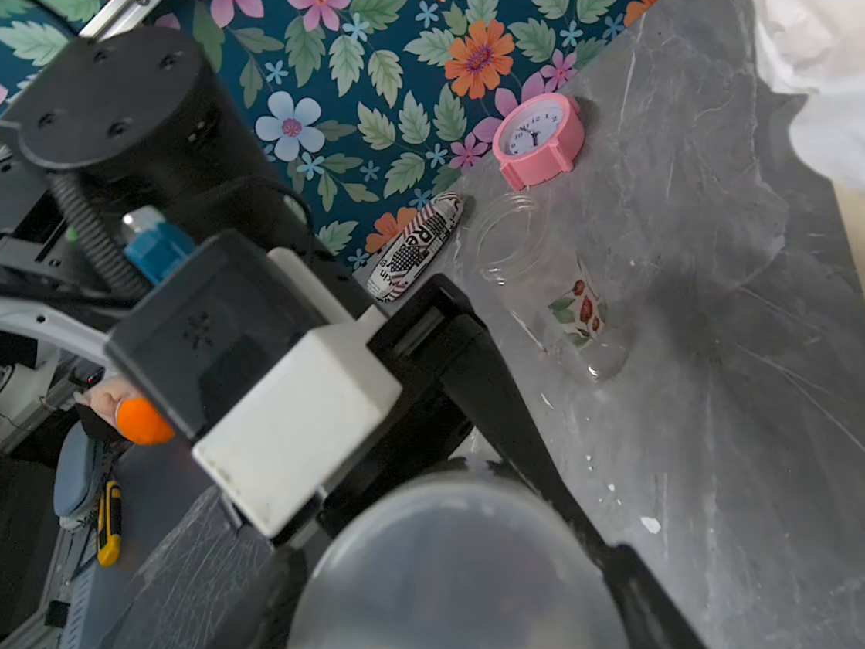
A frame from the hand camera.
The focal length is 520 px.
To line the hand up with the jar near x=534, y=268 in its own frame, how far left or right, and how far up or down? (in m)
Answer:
right by 0.064 m / down by 0.064 m
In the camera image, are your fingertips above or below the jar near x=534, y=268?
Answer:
below
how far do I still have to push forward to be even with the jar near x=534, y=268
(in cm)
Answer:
~26.0 cm
